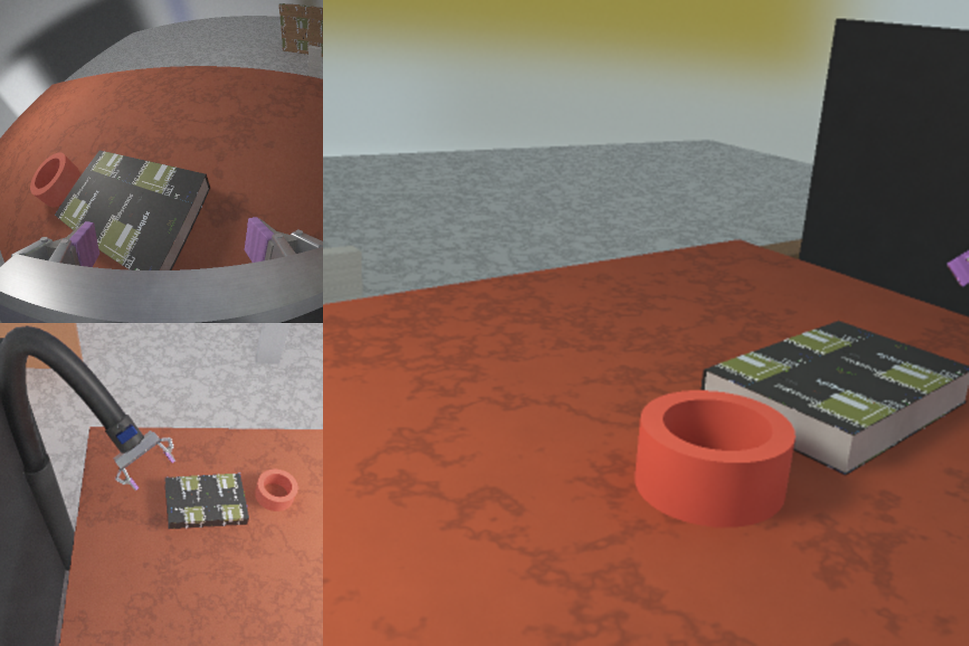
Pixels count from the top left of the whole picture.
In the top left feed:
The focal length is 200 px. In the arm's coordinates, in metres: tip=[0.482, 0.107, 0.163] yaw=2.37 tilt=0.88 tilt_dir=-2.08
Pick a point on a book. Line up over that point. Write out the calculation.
Book: pixel (137, 208)
Where the gripper would land if lowered straight down: (200, 265)
Offset right in the picture ≈ -0.068 m
Offset up in the picture ≈ 0.072 m
Picture right, in the arm's axes = (cos(yaw), sin(yaw)) = (cos(2.37), sin(2.37)) = (-0.717, 0.697)
Picture up, in the arm's axes = (-sin(yaw), cos(yaw)) = (-0.697, -0.717)
Move = offset right × picture right + offset up × picture up = -0.068 × (-0.717, 0.697) + 0.072 × (-0.697, -0.717) = (-0.001, -0.099) m
Target = tip + move = (0.482, 0.107) + (-0.001, -0.099) = (0.481, 0.008) m
Distance to move = √((-0.001)² + (-0.099)²) = 0.099 m
Lined up already (within 0.02 m)? 0.099 ≥ 0.02, so no
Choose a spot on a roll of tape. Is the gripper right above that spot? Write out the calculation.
Roll of tape: pixel (59, 182)
Where the gripper would land if lowered straight down: (200, 265)
Offset right in the picture ≈ -0.236 m
Offset up in the picture ≈ 0.145 m
Picture right, in the arm's axes = (cos(yaw), sin(yaw)) = (cos(2.37), sin(2.37)) = (-0.717, 0.697)
Picture up, in the arm's axes = (-sin(yaw), cos(yaw)) = (-0.697, -0.717)
Move = offset right × picture right + offset up × picture up = -0.236 × (-0.717, 0.697) + 0.145 × (-0.697, -0.717) = (0.068, -0.268) m
Target = tip + move = (0.482, 0.107) + (0.068, -0.268) = (0.550, -0.161) m
Distance to move = √(0.068² + (-0.268)²) = 0.276 m
Lined up (within 0.02 m)? 0.276 ≥ 0.02, so no
